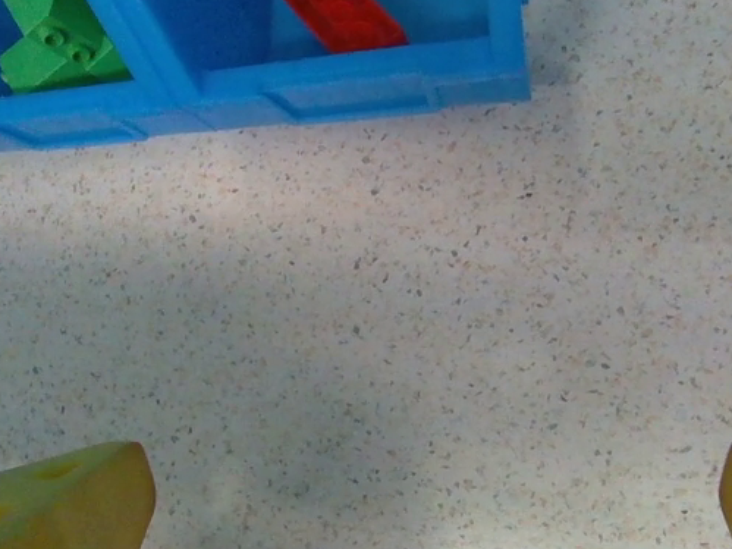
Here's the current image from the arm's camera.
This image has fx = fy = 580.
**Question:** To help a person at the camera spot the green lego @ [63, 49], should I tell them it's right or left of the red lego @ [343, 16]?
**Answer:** left

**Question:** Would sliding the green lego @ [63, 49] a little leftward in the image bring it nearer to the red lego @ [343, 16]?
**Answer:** no

